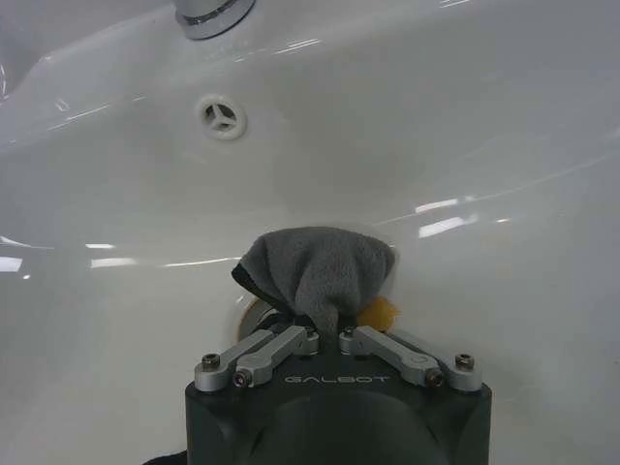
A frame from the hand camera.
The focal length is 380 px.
Which of these is closer to the viewer: the spot at (530, 446) or the spot at (69, 436)?
(1) the spot at (69, 436)
(2) the spot at (530, 446)
(2) the spot at (530, 446)

Please report the distance between the lens and the grey towel @ (320, 266).
(1) 18.4 centimetres
(2) 9.3 centimetres
(3) 36.7 centimetres
(4) 72.9 centimetres
(1) 18.4 centimetres

The spot at (173, 357) — depth?
(1) 26.6 centimetres
(2) 17.3 centimetres
(3) 63.3 centimetres
(4) 41.1 centimetres
(1) 26.6 centimetres

Is the camera more than 40 centimetres away from the spot at (576, 224)?
(1) Yes
(2) No
(2) No

